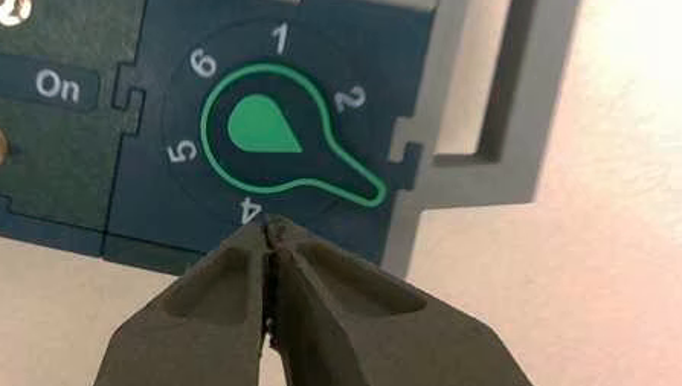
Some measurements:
**Question:** From the camera's point of view, is point (379, 48) or point (295, 273) farther away? Answer in a sentence.
**Answer:** Point (379, 48) is the more distant one.

**Question:** Which of point (208, 310) and point (379, 32) is the camera farther from? Answer in a sentence.
**Answer:** Point (379, 32) is further.

**Question:** For this image, determine the depth of the green knob near (264, 130). Tell me briefly.
**Answer:** Close to 20.8 cm.

**Question:** Measure how far point (379, 48) and the green knob near (264, 130) are from each other. Answer in a sentence.
**Answer:** I'd say 5.3 cm.

**Question:** Please tell me the depth of point (382, 5) as seen from the camera. Answer in a sentence.
**Answer:** It's roughly 22.5 cm from the lens.

**Question:** Give the depth of point (235, 272) relative to the camera. Answer in a sentence.
**Answer:** Point (235, 272) sits about 10.5 cm away.

**Question:** So how far away from us is point (60, 179) in this picture? Tell me briefly.
**Answer:** 22.5 cm or so.

**Question:** What's the spatial distance between point (235, 272) and point (379, 32)? Tell me briefly.
**Answer:** Estimated: 14.3 cm.

